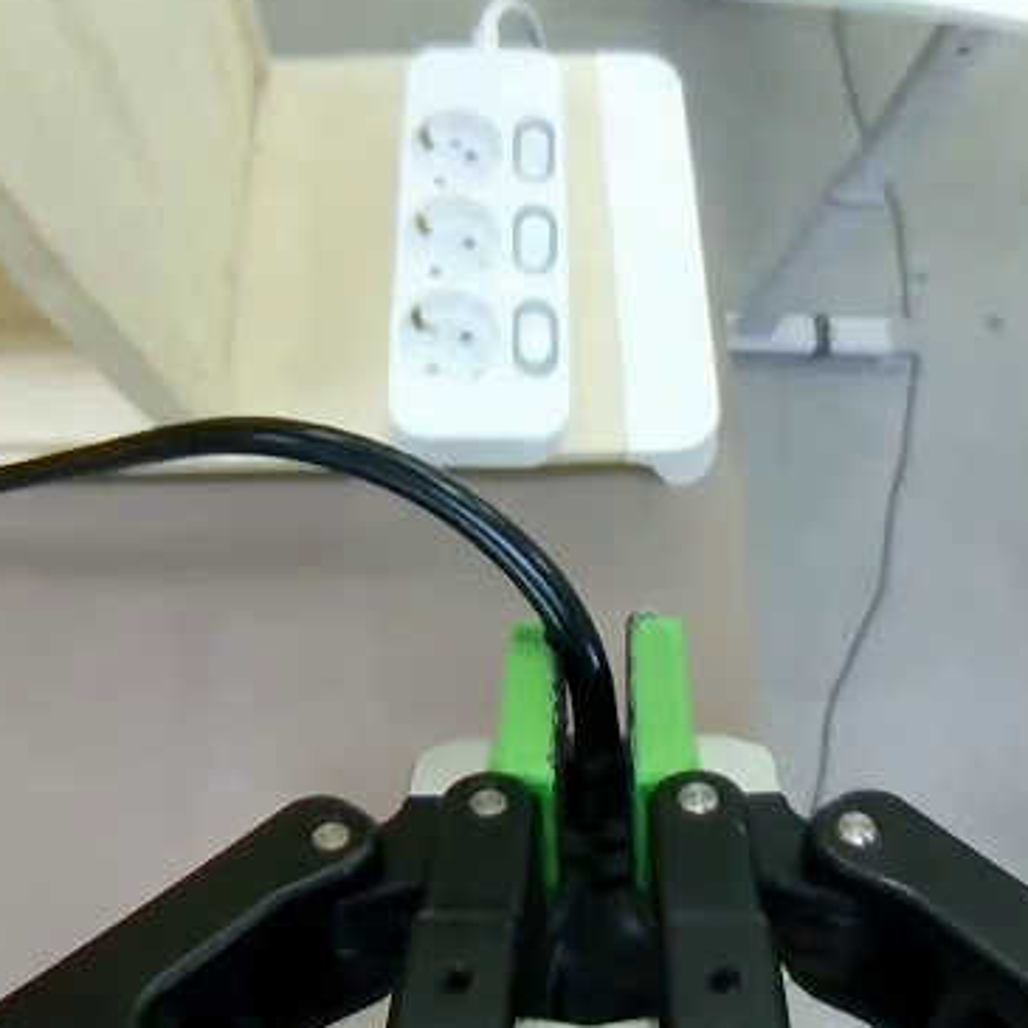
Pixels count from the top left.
Q: how far away is the power strip at (477, 330) from the camera in this shot
A rough figure will do. Tell me briefly.
A: In camera coordinates, the power strip at (477, 330) has a depth of 15 inches.
Q: From this photo, how wide is the power strip at (477, 330)? A rough figure will do. Tell me briefly.
A: From the image, the width of the power strip at (477, 330) is estimated at 3 inches.
